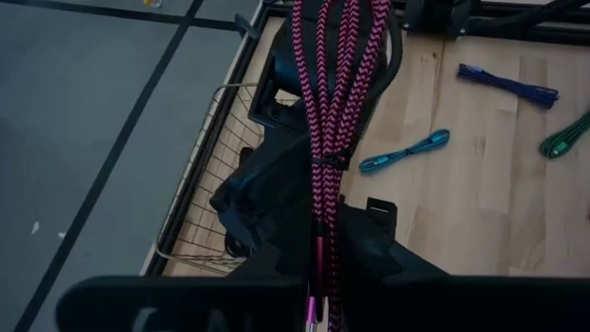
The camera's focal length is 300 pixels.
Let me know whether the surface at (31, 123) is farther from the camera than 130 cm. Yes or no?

Yes.

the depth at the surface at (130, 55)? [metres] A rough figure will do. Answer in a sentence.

The depth of the surface at (130, 55) is 2.03 m.

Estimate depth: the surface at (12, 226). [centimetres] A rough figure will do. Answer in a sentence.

The camera sees the surface at (12, 226) at a depth of 165 cm.

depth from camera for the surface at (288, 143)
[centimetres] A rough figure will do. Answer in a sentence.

The surface at (288, 143) lies at roughly 21 cm from the camera.

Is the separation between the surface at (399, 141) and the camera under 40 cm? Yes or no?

No.

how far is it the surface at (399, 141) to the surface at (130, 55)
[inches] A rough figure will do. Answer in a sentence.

The surface at (399, 141) and the surface at (130, 55) sit about 83 in from each other.

